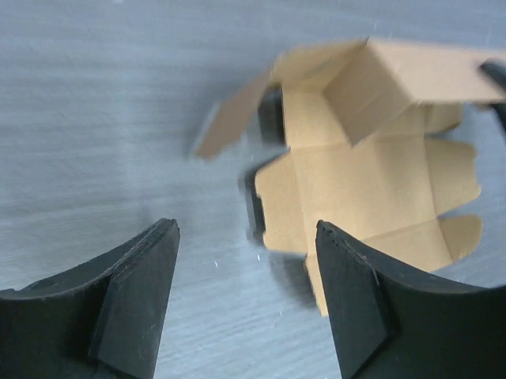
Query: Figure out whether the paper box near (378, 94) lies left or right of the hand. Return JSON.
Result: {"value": "right"}
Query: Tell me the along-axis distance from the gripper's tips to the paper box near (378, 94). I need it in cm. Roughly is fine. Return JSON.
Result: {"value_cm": 7}
